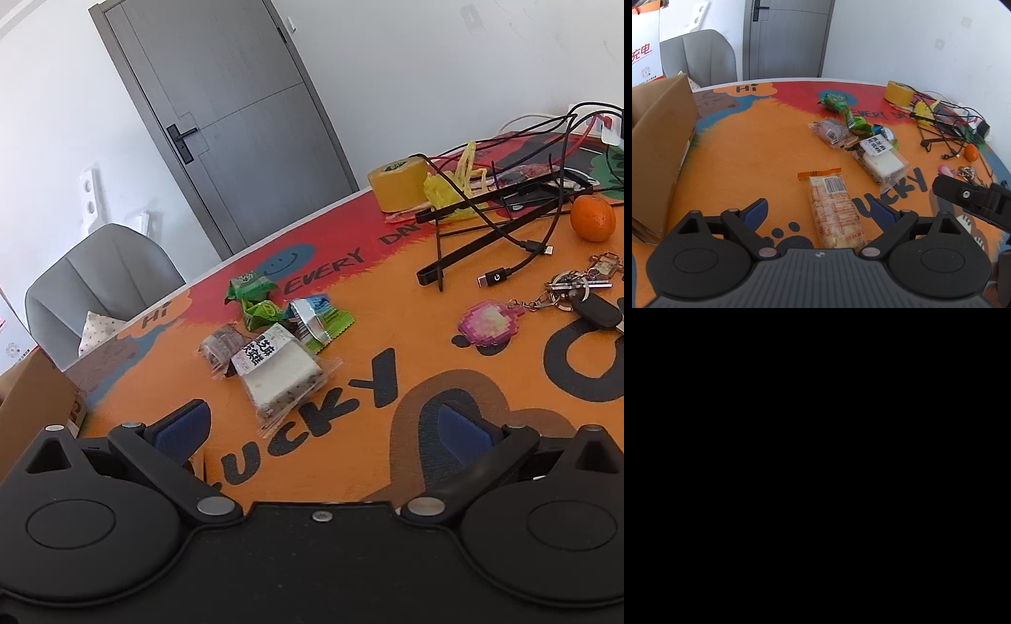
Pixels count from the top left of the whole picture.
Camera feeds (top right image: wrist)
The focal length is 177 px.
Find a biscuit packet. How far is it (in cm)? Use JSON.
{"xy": [835, 210], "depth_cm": 15.5}
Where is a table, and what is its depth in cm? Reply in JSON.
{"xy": [750, 151], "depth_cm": 22.7}
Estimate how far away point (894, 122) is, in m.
0.354
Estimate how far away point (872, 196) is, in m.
0.203
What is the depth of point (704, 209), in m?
0.154
